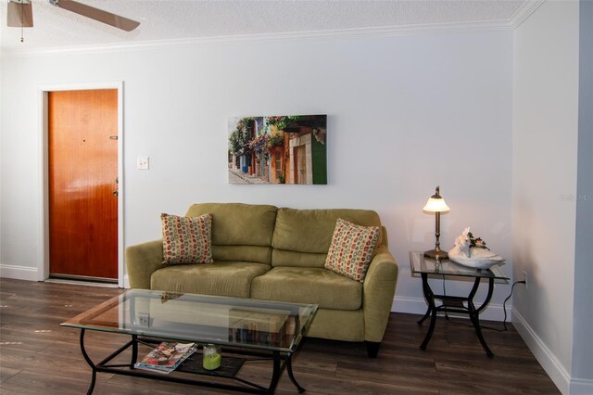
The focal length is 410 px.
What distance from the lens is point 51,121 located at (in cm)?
436

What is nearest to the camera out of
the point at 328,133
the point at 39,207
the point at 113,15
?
the point at 113,15

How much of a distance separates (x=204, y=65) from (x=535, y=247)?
3.17 metres

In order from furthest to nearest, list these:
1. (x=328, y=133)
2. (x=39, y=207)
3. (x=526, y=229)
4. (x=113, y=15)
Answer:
(x=39, y=207) > (x=328, y=133) > (x=526, y=229) > (x=113, y=15)

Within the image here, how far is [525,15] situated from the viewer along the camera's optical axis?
9.82 ft

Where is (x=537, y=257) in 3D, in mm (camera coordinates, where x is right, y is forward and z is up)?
(1633, 2742, -404)

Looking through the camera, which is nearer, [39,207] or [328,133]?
[328,133]

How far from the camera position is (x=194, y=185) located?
156 inches

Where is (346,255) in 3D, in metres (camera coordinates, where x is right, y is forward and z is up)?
(0.36, 2.90, -0.41)

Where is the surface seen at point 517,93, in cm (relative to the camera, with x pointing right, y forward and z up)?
(174, 320, 82)

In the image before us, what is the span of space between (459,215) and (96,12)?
3.01 meters

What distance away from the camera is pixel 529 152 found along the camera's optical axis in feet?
9.53

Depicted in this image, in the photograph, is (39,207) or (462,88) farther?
(39,207)

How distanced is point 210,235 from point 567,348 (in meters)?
2.55

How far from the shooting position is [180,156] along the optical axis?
3963 millimetres

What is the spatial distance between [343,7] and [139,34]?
192 centimetres

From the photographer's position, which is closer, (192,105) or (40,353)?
(40,353)

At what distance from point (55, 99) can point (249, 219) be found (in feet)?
8.76

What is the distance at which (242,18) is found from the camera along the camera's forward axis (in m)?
3.31

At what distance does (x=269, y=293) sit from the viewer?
9.21 ft

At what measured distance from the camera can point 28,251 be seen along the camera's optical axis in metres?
4.39

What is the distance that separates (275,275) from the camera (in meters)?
2.91

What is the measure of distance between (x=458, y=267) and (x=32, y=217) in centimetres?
427
